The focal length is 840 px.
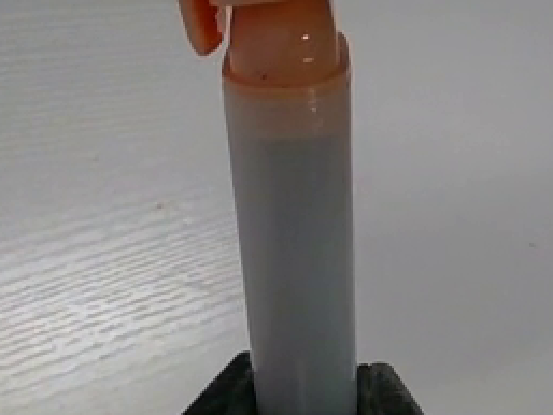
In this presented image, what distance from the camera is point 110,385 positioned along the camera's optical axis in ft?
0.855

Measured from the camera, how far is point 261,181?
0.315ft

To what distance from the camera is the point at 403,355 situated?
1.030 ft

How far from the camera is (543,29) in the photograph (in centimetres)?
46.4

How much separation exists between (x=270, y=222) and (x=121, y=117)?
224mm

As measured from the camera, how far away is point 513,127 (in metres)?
0.410

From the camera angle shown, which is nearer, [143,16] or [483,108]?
[143,16]

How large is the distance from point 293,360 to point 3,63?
0.228 meters

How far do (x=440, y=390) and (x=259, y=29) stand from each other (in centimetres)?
24.8

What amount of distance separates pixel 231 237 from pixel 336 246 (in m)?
0.208

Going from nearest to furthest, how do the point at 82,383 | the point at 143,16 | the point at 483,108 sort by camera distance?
the point at 82,383, the point at 143,16, the point at 483,108

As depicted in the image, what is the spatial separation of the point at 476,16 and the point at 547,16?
0.057 meters

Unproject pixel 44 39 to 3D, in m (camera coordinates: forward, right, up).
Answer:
(0.315, -0.082, 0.059)

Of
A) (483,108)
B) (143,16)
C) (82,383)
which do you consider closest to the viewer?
(82,383)

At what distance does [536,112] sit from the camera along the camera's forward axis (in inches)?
16.73

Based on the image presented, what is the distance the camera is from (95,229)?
0.286 meters

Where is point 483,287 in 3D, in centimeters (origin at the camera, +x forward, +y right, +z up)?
(34.9, 8.7, -3.4)

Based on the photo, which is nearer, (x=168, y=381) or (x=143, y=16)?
(x=168, y=381)

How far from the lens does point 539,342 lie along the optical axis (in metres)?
0.347

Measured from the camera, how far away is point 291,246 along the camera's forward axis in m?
0.099

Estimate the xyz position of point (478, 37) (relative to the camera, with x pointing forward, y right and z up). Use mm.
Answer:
(434, 104, 87)

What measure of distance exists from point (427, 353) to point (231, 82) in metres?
0.244
